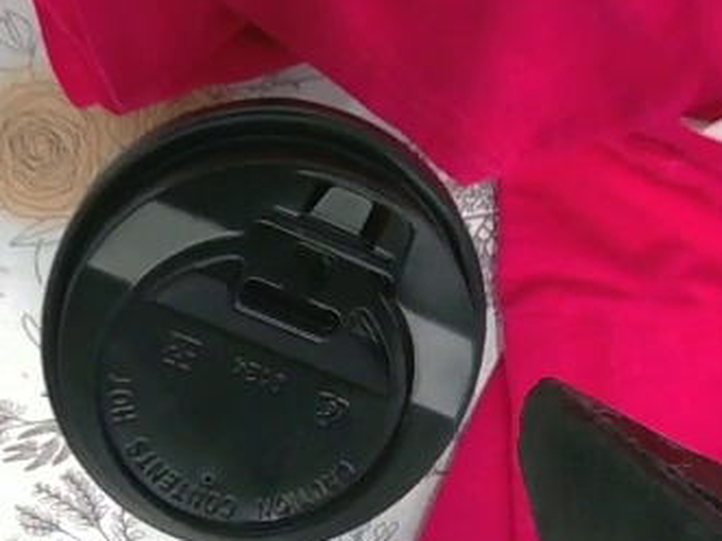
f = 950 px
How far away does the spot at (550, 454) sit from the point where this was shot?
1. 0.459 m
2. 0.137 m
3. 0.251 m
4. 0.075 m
2
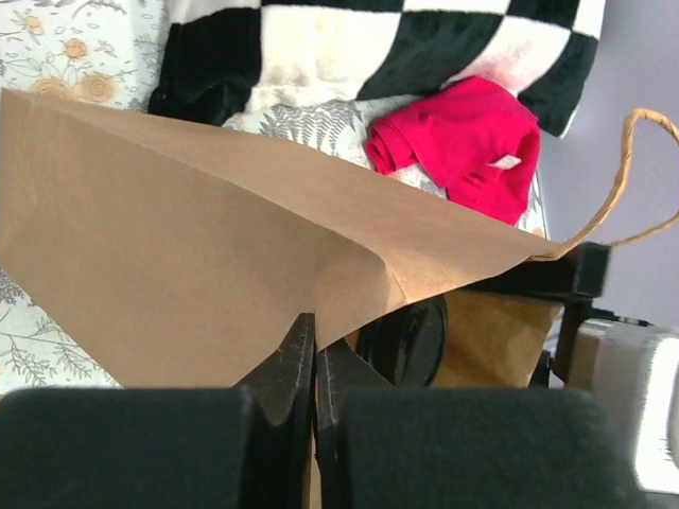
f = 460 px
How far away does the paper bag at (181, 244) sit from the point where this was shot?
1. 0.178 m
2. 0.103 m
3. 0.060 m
1
